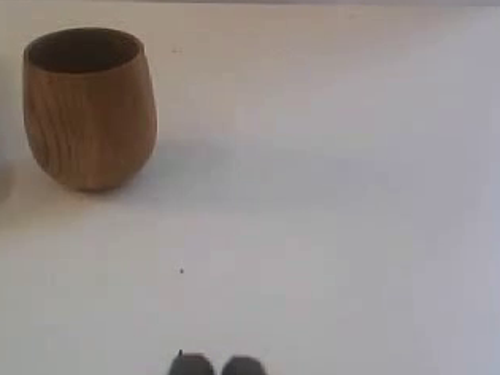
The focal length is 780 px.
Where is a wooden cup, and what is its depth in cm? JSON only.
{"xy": [88, 86], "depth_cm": 41.4}
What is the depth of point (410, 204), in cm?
44.4
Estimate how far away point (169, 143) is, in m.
0.506
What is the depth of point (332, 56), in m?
0.613
